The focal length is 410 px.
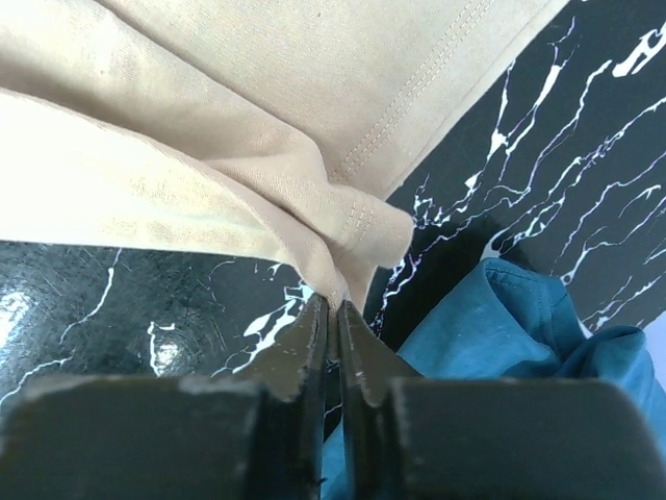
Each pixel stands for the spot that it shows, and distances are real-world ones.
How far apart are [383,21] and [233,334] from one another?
14.7 cm

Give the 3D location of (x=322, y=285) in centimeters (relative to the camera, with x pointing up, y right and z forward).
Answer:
(-1.0, -0.5, 13.6)

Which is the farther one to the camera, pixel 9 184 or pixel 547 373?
pixel 547 373

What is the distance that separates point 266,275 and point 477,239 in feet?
0.355

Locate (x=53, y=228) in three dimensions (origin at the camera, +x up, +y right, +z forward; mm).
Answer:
(9, -97, 139)

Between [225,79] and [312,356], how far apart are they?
96mm

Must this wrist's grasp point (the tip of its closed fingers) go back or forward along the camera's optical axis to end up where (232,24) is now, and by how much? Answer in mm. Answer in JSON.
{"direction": "back", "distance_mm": 22}

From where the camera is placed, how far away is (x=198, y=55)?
12.8 cm

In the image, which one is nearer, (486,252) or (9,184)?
(9,184)

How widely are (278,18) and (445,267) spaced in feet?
0.458

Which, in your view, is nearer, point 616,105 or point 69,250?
point 69,250

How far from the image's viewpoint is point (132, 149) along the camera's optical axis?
12.4cm

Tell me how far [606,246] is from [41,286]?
0.291 m

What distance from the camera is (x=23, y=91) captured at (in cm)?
11.7

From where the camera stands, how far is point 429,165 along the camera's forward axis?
17.8 cm

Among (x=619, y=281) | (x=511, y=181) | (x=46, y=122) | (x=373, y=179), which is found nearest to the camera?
(x=46, y=122)

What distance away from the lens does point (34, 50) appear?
11.1cm

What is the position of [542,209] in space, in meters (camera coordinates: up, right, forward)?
(0.023, 0.108, 0.212)

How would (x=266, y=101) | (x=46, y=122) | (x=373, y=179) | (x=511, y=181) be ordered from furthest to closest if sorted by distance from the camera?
(x=511, y=181) → (x=373, y=179) → (x=266, y=101) → (x=46, y=122)

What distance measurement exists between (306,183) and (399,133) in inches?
2.09

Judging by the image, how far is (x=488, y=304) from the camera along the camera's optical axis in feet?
0.585

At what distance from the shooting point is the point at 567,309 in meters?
0.213

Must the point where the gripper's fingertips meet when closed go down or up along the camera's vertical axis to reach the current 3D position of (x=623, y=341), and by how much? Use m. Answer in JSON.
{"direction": "down", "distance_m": 0.021}

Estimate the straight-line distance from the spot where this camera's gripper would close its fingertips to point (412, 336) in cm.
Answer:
7.3

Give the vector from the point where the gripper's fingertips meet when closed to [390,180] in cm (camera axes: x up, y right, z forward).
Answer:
(5.1, 2.5, 2.4)

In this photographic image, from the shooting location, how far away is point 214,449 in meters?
0.035

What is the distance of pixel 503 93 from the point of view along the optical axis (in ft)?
0.558
